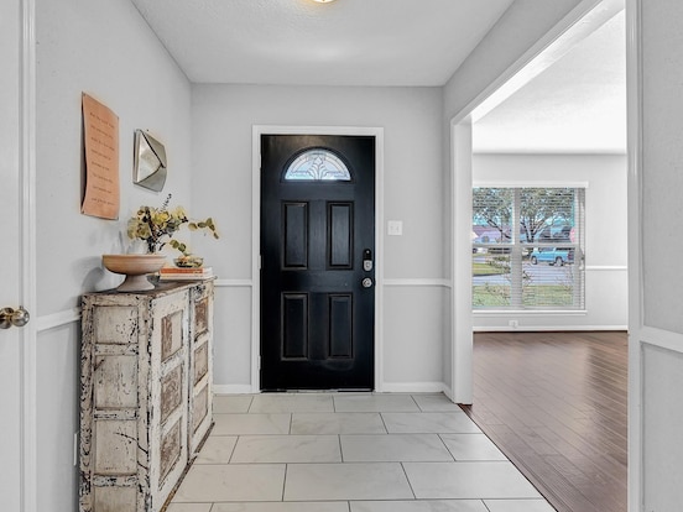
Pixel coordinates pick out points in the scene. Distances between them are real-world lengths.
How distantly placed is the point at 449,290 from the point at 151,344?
2342mm

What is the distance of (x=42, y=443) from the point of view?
5.21 ft

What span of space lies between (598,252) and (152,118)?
602cm

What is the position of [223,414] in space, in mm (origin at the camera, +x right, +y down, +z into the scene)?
(-820, 1102, 3142)

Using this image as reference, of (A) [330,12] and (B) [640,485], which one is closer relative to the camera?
(B) [640,485]

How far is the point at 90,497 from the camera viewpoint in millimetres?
1793

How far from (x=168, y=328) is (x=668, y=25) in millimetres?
2145

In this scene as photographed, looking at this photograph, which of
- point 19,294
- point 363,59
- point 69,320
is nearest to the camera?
point 19,294

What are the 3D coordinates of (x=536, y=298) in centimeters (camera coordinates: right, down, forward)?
(271, 59, 646)

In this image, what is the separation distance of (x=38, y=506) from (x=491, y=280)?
19.2ft

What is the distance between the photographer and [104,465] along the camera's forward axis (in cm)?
179

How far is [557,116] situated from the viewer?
4690 mm

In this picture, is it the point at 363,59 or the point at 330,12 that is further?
the point at 363,59

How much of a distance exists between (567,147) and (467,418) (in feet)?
14.4

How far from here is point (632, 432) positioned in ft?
5.05

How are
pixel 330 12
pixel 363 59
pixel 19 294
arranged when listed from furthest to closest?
pixel 363 59, pixel 330 12, pixel 19 294

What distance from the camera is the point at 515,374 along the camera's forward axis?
14.0 feet

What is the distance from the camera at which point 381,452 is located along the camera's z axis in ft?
8.53

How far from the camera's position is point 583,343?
5.71 m

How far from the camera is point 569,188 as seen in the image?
6462 millimetres

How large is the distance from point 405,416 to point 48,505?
2.15 m

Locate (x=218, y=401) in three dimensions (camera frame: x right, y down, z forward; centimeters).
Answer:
(-93, 110, 342)

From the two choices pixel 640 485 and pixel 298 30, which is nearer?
pixel 640 485
